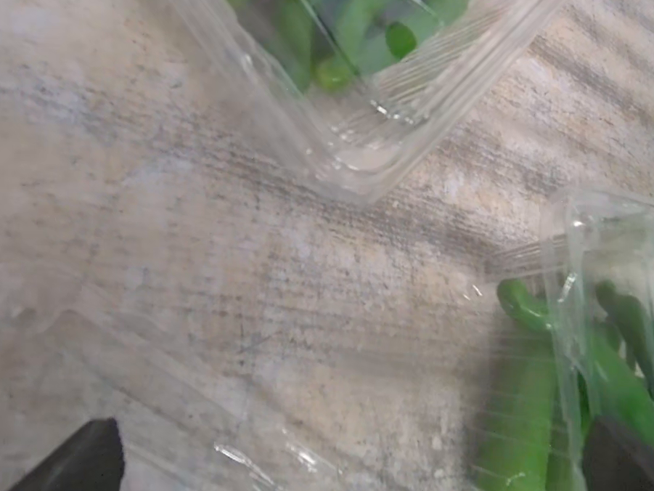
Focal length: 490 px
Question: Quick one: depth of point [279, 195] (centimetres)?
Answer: 15.8 centimetres

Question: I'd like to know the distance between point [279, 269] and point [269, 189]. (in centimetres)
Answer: 2.4 centimetres

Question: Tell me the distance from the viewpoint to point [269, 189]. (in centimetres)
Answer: 15.6 centimetres

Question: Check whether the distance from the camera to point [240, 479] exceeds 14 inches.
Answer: No

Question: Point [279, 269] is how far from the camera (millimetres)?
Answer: 155 millimetres

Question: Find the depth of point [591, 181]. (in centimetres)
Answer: 24.7 centimetres

